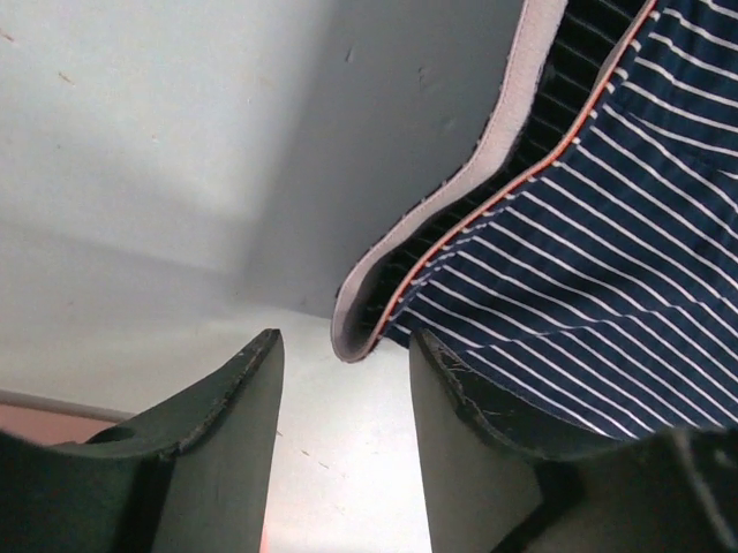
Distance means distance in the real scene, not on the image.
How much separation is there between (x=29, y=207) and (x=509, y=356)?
6.40 inches

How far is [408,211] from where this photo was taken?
14.4 cm

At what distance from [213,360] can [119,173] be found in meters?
0.068

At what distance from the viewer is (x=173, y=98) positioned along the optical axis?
0.418 feet

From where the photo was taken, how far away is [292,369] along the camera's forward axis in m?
0.175

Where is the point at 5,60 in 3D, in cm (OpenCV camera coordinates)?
(-8.9, -5.3, 11.7)

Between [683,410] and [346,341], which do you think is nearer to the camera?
[346,341]

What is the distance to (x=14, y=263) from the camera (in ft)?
0.461

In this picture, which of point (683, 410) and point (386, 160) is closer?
point (386, 160)

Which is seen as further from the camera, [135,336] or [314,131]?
[135,336]

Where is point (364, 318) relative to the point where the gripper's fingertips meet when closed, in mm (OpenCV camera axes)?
(6, -6, 13)

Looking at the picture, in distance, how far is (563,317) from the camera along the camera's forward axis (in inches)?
7.00

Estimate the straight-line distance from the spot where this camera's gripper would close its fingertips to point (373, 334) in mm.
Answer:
16

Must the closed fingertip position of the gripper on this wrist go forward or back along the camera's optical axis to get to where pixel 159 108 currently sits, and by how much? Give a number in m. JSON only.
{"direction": "back", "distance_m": 0.021}

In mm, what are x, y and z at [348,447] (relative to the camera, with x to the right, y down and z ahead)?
(-8, 69, 199)

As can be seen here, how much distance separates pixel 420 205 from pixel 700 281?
115mm

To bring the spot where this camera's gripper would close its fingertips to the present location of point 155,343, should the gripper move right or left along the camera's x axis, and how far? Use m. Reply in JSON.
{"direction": "left", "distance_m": 0.063}

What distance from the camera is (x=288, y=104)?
5.24 inches

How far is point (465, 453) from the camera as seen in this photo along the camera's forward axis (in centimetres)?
10.1

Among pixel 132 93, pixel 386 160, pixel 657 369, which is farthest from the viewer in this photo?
pixel 657 369

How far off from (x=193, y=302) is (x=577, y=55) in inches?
5.28

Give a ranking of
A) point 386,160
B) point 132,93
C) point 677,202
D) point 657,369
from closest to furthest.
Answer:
point 132,93 < point 386,160 < point 677,202 < point 657,369

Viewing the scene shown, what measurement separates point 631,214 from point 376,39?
100mm

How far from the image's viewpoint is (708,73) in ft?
0.479

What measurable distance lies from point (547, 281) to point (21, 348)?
174mm

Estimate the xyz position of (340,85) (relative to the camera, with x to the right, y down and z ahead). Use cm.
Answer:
(-0.8, -5.1, 13.3)

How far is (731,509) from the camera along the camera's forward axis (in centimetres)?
3.7
